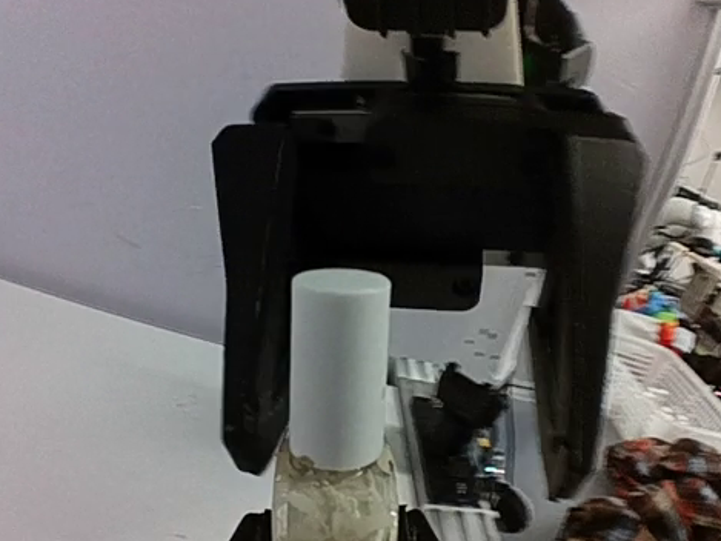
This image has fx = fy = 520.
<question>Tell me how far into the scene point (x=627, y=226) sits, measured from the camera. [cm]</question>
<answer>roughly 10.7 centimetres</answer>
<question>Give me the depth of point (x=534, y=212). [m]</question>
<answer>roughly 0.140 metres</answer>
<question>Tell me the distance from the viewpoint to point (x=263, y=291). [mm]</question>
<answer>roughly 110 millimetres</answer>
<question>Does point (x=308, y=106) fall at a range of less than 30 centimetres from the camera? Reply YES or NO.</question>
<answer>YES</answer>
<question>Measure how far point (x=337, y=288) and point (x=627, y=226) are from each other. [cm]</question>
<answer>roughly 7.1 centimetres</answer>
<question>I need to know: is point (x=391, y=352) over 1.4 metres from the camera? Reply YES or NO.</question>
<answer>NO</answer>
